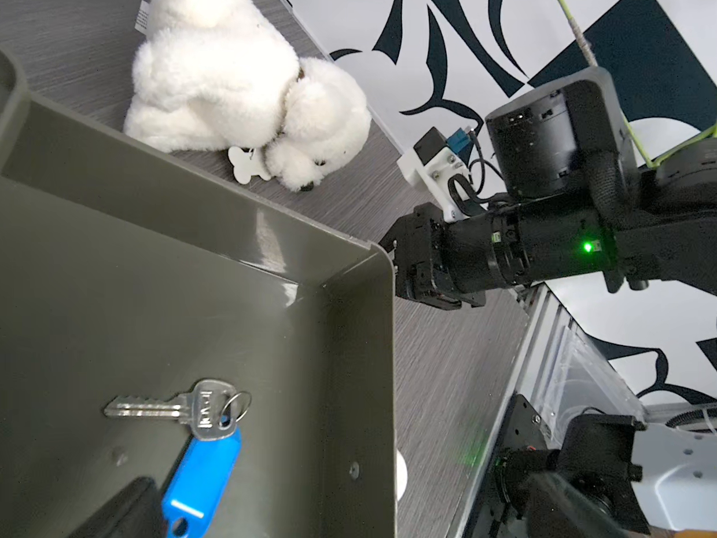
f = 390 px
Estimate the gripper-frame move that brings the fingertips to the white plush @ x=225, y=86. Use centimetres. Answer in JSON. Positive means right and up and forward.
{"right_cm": -9.3, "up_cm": 7.7, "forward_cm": 29.0}
